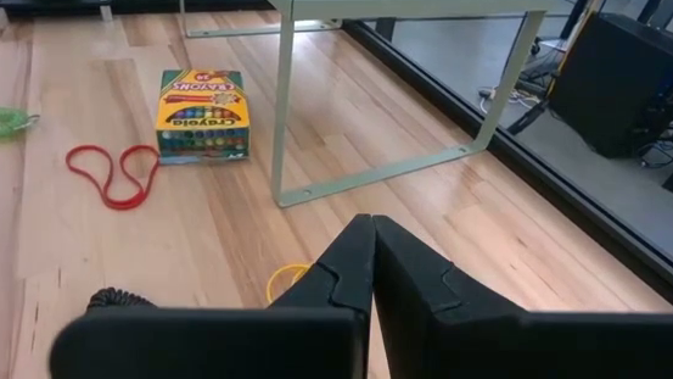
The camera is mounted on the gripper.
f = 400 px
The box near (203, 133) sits 317 mm from the camera.
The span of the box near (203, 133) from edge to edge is 71 mm.
